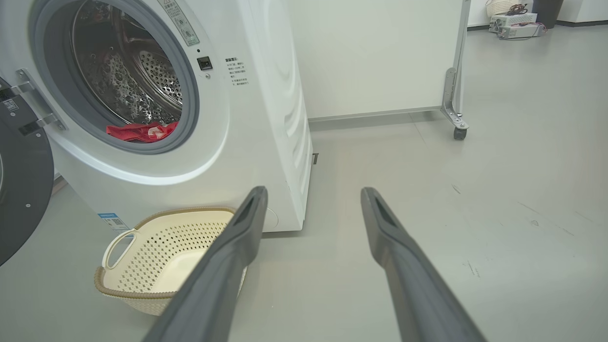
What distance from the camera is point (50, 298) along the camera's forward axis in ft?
1.93

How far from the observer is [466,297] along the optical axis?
16.74 inches

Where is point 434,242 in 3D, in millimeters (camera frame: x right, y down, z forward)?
(304, 166, 539)

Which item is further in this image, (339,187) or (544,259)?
(339,187)

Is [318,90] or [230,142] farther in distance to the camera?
[318,90]

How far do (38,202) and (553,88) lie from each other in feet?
6.19

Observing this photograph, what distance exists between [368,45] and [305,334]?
92.0cm

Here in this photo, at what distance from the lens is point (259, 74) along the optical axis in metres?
0.42

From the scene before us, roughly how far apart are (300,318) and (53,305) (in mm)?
671

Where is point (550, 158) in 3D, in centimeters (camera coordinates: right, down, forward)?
(75.0, -4.0, 70.1)

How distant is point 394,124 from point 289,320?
90.0 cm

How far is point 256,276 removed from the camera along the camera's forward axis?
0.55 m

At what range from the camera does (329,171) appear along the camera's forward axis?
2.831 ft

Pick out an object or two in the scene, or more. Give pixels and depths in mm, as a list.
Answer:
- bin (549, 10): 1831 mm

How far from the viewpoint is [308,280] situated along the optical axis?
519 mm

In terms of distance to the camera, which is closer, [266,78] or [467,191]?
[266,78]

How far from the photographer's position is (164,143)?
0.52 meters

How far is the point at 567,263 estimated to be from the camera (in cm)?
43.8
